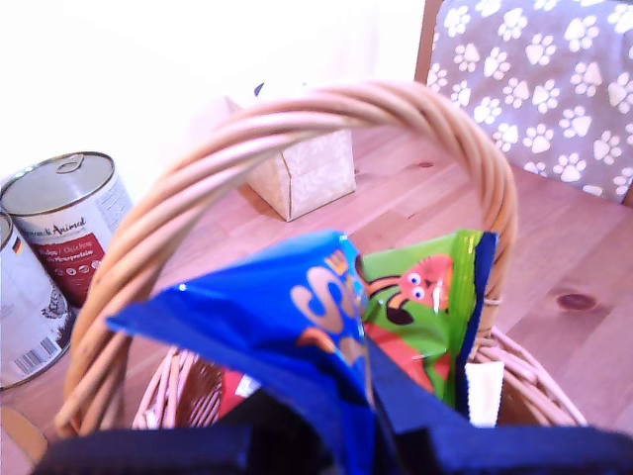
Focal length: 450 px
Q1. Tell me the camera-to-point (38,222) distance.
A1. 14.6 inches.

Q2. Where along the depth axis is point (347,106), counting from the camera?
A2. 5.0 inches.

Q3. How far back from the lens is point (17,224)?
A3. 14.7 inches.

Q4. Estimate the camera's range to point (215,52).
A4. 19.3 inches.

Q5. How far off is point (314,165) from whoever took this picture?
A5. 19.0 inches.

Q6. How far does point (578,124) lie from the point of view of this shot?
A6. 18.7 inches.

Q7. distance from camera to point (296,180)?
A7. 18.9 inches.

